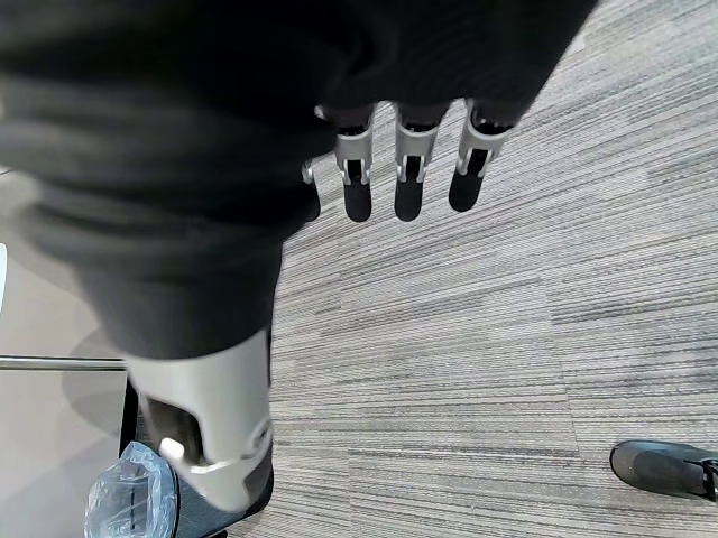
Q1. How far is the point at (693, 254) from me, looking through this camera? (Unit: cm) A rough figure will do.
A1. 51 centimetres

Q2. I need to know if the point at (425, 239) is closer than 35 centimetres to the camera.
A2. No

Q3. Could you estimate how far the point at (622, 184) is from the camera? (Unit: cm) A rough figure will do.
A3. 57 centimetres

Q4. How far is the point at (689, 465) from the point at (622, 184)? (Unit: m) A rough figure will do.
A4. 0.41 metres

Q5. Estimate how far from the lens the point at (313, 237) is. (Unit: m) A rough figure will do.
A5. 0.97 metres

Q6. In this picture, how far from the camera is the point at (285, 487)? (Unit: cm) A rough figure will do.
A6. 88 centimetres

